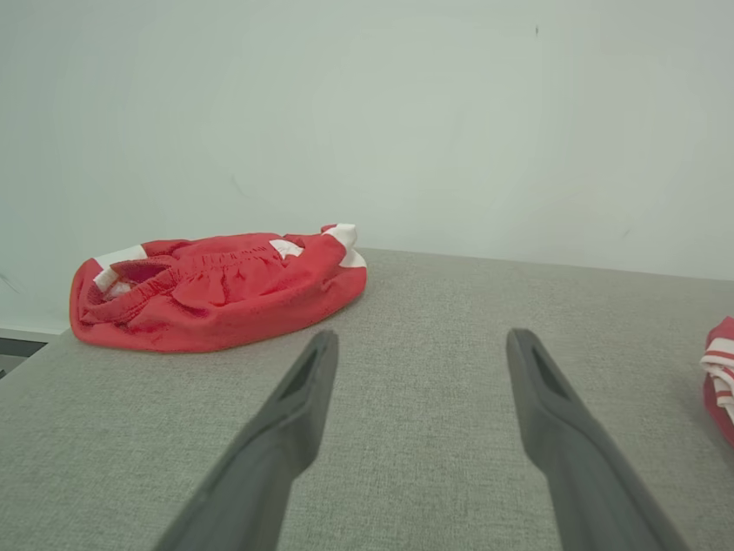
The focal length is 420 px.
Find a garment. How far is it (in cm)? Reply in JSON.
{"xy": [217, 292], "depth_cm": 31.0}
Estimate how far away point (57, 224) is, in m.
0.68
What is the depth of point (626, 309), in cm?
38.3
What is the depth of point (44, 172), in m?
0.64
